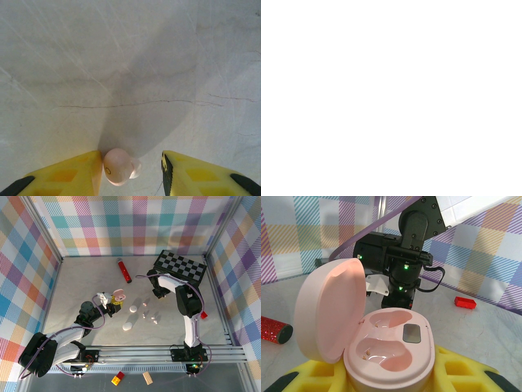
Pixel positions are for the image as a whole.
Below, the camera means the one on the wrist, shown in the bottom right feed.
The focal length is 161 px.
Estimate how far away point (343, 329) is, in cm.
8.5
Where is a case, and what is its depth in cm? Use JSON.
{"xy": [390, 359], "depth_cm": 6.7}
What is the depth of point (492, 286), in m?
0.657
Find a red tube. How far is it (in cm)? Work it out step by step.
Location: (273, 332)
Edge pixels: (271, 341), (278, 320)
Apparent size = √((278 - 271)² + (341 - 320)²) = 22 px
Real size ≈ 3.9 cm
Distance from the camera = focal length · real size / apparent size = 161 · 3.9 / 22 = 28.5 cm
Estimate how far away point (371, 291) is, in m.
0.362
